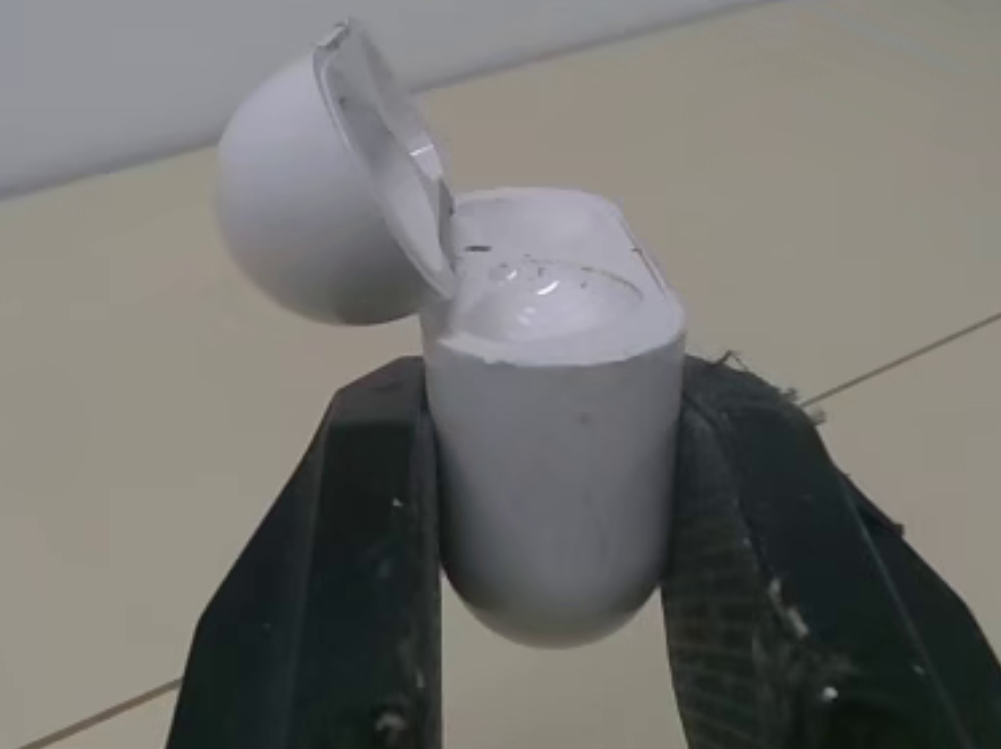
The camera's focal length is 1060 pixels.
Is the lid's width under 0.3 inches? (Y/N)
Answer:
N
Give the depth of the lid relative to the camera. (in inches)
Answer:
3
